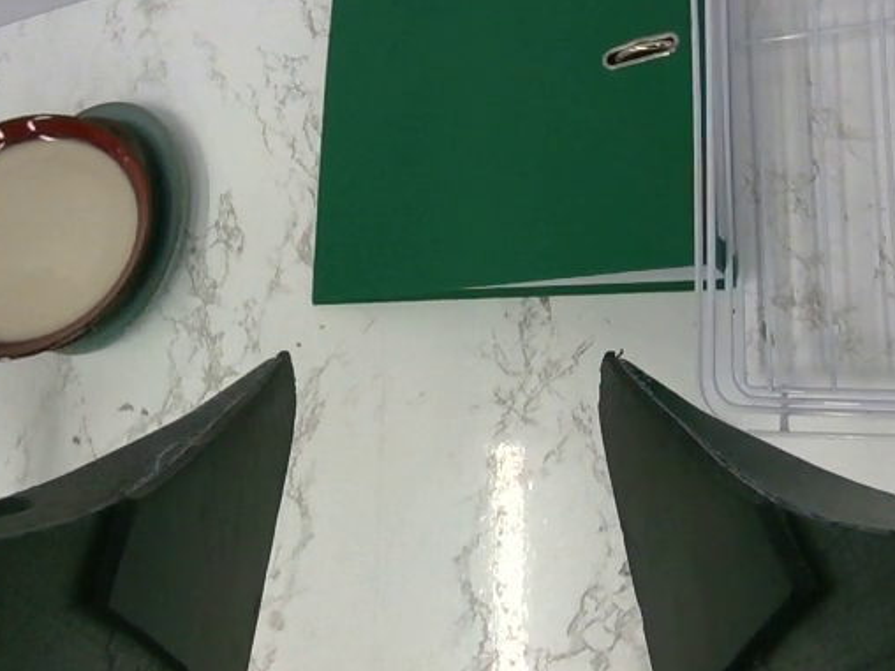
Prompt: The dish rack located at (x=864, y=154) sideways from the fingers: how far in inches? Answer in JSON. Count right as positive.
Response: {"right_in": 8.9}

Prompt: How far does the hand have to reach forward to get level with the dish rack located at (x=864, y=154) in inches? Answer in JSON.
Response: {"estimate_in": 8.3}

